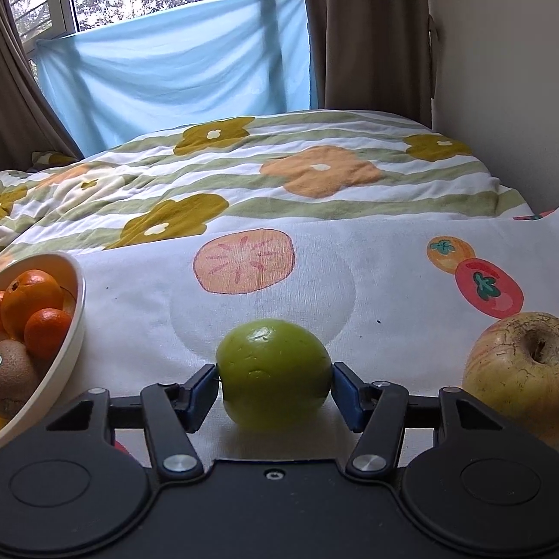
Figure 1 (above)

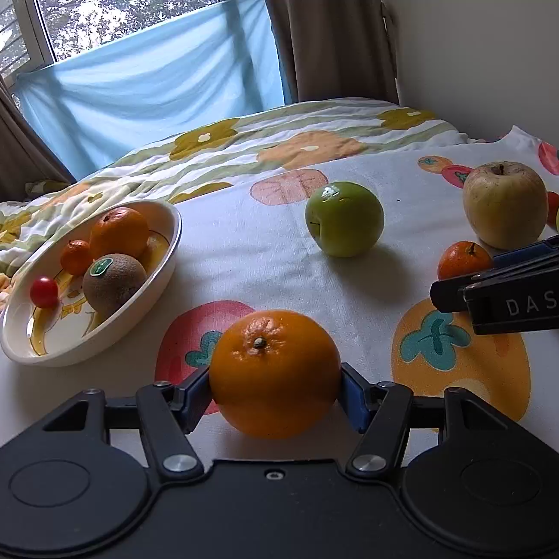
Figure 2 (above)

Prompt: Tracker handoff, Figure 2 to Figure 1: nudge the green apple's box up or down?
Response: Down

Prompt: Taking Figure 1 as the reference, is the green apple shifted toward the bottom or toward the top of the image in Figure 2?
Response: Toward the top

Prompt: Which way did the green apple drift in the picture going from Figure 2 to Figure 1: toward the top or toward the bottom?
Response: Toward the bottom

